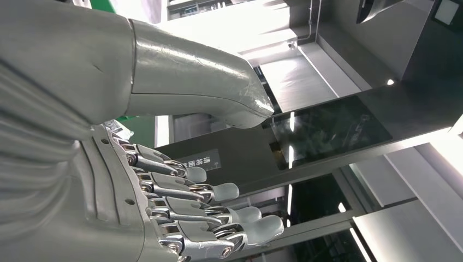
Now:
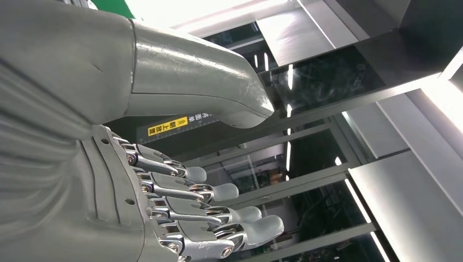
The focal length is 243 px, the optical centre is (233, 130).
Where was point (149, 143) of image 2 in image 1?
hidden
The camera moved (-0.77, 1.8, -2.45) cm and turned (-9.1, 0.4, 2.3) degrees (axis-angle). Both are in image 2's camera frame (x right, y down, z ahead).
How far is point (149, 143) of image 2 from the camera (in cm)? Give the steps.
In image 1: hidden, so can't triangulate
Depth ≈ 48.1 cm
